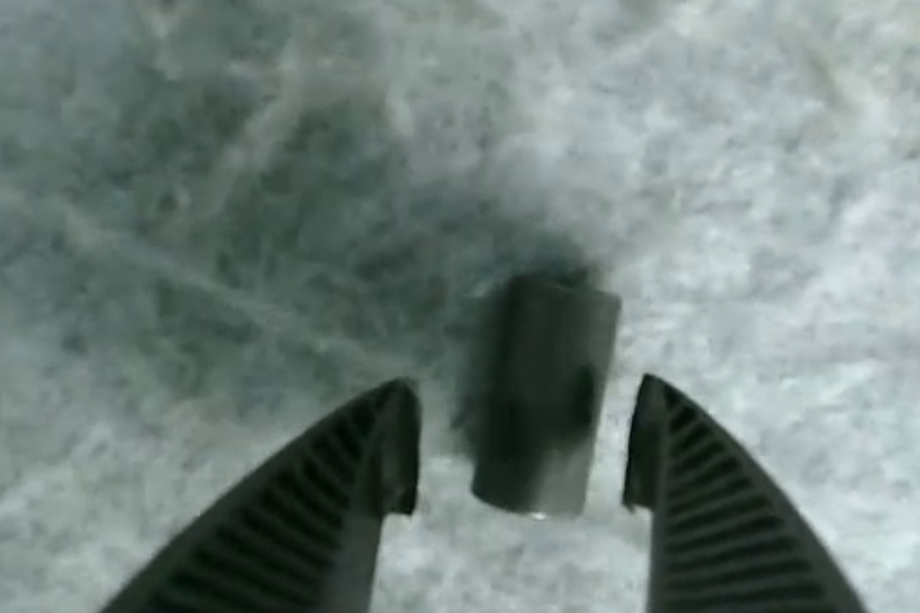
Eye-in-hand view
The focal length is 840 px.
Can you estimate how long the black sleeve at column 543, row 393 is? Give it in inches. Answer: I'd put the black sleeve at column 543, row 393 at 1.3 inches.
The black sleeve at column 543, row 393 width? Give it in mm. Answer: Roughly 18 millimetres.
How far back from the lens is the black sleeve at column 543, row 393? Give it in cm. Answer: It's roughly 12.3 centimetres from the lens.
